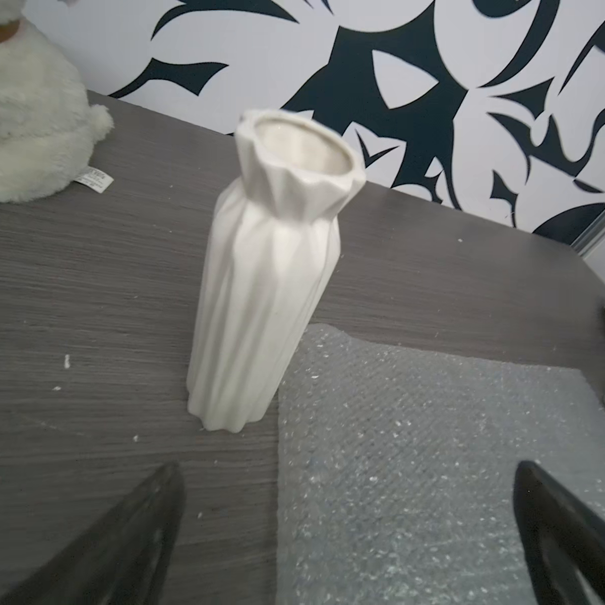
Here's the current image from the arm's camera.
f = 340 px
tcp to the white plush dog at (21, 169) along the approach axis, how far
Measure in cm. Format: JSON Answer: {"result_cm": 21.8}
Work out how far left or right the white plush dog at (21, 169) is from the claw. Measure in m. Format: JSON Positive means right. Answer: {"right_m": -0.248}
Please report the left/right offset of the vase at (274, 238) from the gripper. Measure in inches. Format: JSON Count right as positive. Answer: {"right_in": -1.0}
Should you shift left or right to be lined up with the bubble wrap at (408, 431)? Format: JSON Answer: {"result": "right"}
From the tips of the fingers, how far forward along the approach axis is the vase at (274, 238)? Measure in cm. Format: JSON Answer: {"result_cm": 7.1}
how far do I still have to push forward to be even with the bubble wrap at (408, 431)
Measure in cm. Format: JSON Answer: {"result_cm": 13.9}
